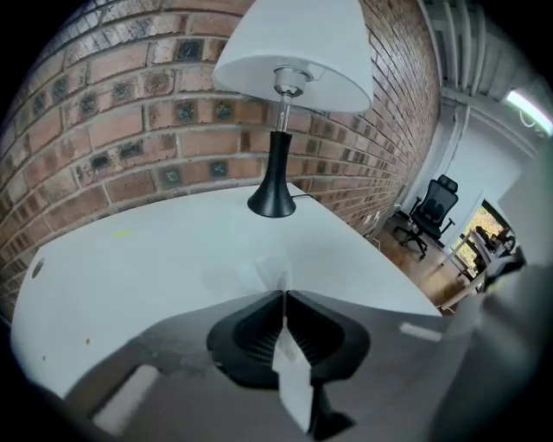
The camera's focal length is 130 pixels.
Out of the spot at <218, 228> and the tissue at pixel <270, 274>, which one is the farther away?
the spot at <218, 228>
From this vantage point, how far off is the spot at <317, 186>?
461 mm
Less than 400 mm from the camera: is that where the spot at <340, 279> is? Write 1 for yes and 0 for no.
1
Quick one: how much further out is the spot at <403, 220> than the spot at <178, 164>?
1886 mm
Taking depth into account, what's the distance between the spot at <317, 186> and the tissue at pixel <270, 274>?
401 mm
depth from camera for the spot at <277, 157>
198 mm
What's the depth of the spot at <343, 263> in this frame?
173 mm
